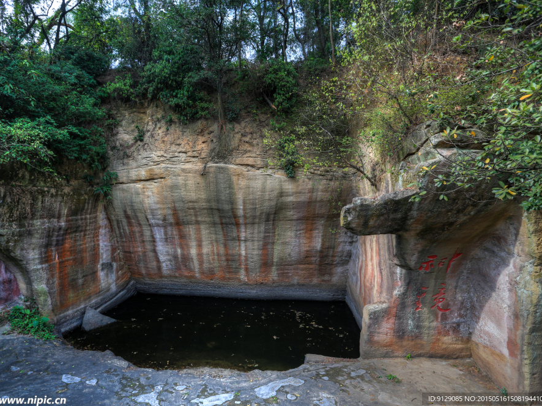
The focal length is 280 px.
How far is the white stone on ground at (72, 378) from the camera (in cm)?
482.4
